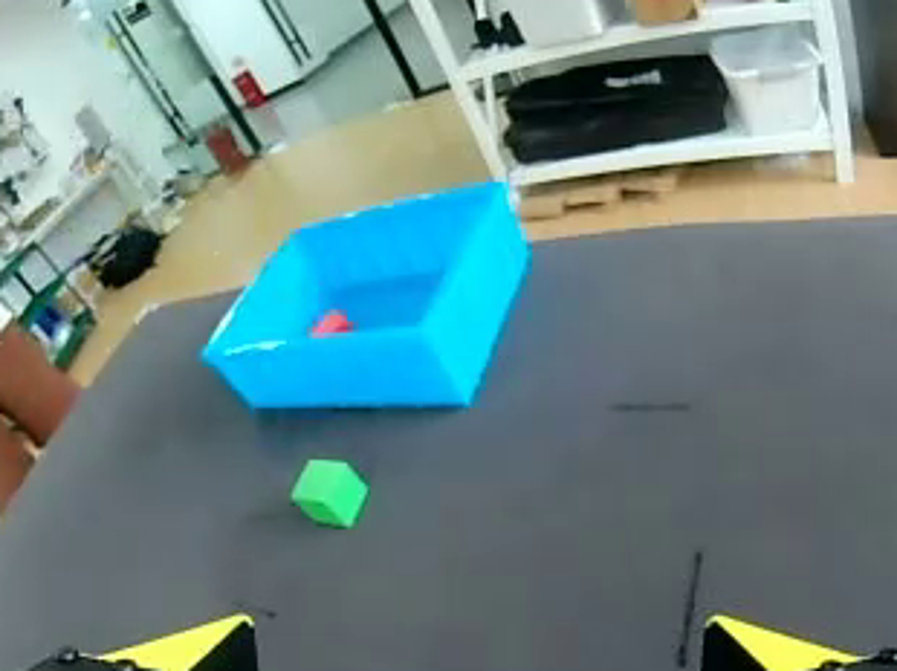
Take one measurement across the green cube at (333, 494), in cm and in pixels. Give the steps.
Real size ≈ 4.4 cm
Endpoints: (300, 478), (362, 509)
Size in pixels = √((362 - 300)² + (509 - 478)²) = 69 px
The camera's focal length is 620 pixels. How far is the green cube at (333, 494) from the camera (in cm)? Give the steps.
Depth = focal length × real size / size in pixels = 620 × 4.4 / 69 = 39.5 cm
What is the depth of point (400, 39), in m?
3.187
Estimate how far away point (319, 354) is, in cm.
39.7
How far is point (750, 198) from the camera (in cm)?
160.6
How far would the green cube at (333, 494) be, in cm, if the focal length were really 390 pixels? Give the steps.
Depth = focal length × real size / size in pixels = 390 × 4.4 / 69 = 24.9 cm
